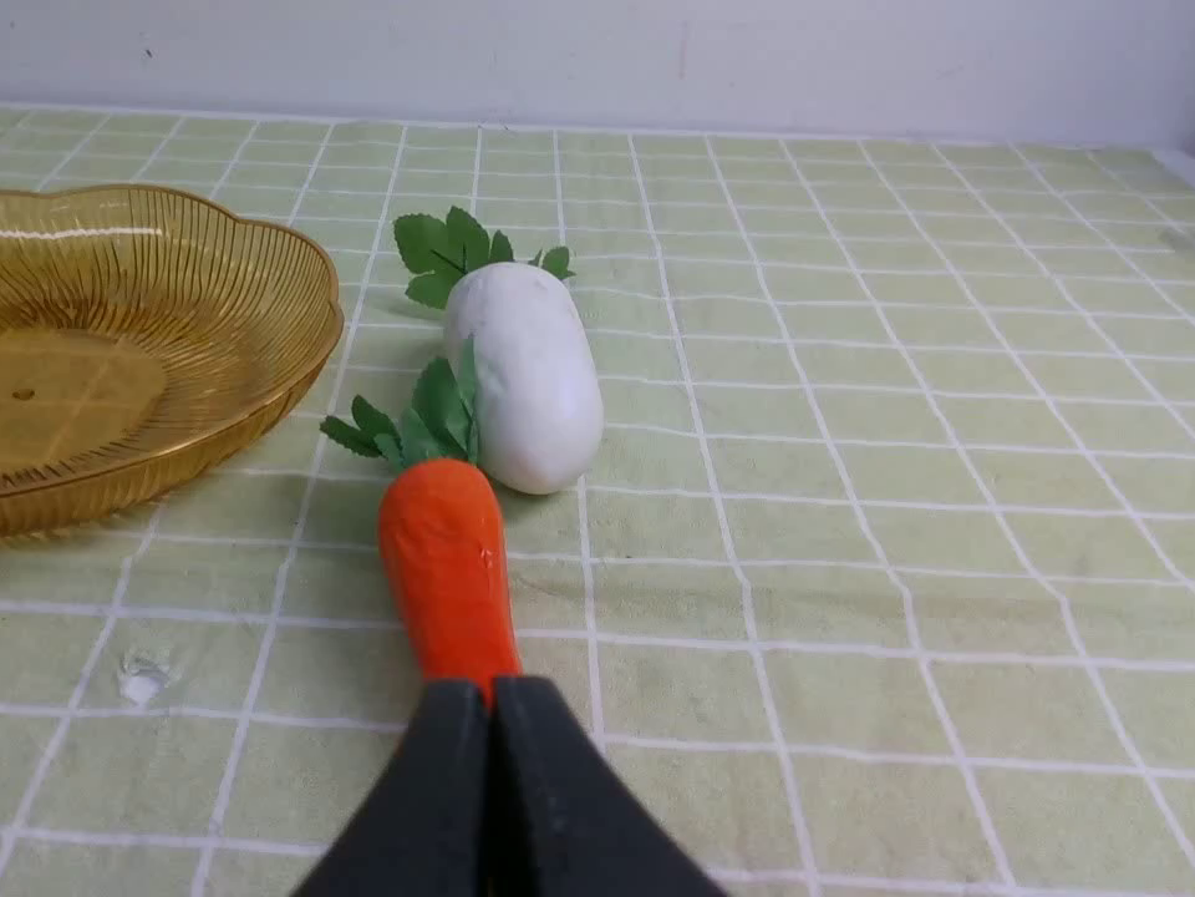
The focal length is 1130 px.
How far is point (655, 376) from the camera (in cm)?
47.0
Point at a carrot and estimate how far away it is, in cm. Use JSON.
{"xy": [442, 531], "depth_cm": 31.7}
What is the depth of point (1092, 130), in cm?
72.7
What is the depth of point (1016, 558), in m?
0.375
